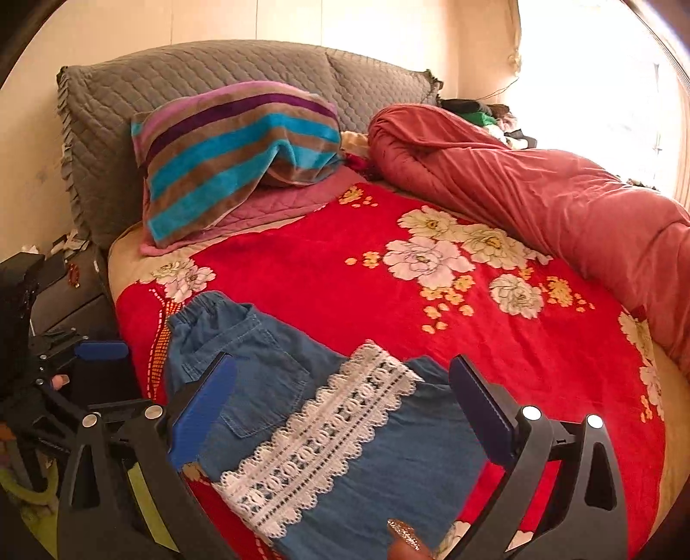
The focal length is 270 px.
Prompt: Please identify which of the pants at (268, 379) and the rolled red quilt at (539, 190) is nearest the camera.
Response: pants

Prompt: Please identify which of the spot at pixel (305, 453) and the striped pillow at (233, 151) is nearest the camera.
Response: spot at pixel (305, 453)

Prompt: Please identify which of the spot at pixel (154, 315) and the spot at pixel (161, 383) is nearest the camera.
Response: spot at pixel (161, 383)

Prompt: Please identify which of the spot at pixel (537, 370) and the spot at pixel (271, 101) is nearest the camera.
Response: spot at pixel (537, 370)

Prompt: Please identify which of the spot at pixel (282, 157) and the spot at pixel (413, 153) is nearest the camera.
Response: spot at pixel (282, 157)

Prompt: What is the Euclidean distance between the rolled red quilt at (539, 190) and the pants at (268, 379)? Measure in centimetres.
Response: 67.2

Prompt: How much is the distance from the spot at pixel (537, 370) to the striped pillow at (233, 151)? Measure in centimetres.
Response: 68.2

